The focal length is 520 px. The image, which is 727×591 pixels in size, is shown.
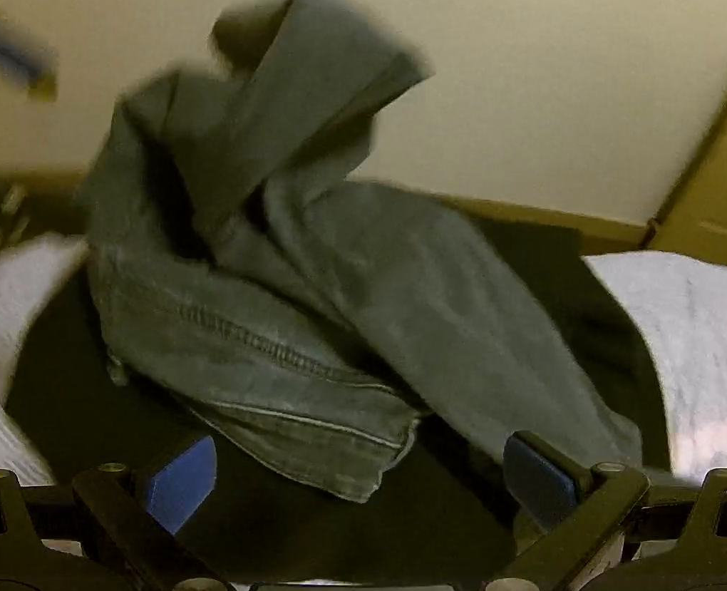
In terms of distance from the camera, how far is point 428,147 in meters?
1.042

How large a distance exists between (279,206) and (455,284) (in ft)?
0.364

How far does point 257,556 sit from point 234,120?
0.229m

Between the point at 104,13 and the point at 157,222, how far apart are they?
0.769 metres

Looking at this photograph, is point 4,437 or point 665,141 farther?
point 665,141

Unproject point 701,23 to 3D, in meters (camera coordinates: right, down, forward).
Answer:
(0.665, -0.531, 0.783)

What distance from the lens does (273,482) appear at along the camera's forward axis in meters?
0.277

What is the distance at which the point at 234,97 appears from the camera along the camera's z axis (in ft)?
0.806

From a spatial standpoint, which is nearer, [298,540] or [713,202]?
[298,540]

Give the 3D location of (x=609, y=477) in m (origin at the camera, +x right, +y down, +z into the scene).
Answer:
(0.044, 0.032, 0.084)

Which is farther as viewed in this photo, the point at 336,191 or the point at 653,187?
the point at 653,187

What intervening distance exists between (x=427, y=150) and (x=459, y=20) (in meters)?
0.288

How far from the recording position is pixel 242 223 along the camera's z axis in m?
0.275

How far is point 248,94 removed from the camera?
0.239m

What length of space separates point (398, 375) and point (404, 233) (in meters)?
0.083

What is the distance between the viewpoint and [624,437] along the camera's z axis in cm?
33.7

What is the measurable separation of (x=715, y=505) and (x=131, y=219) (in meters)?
0.284

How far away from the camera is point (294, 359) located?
0.888ft

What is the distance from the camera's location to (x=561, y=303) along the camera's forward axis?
0.423m

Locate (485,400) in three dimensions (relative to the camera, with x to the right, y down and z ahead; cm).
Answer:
(6.6, 5.7, 28.1)

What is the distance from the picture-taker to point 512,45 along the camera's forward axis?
34.22 inches
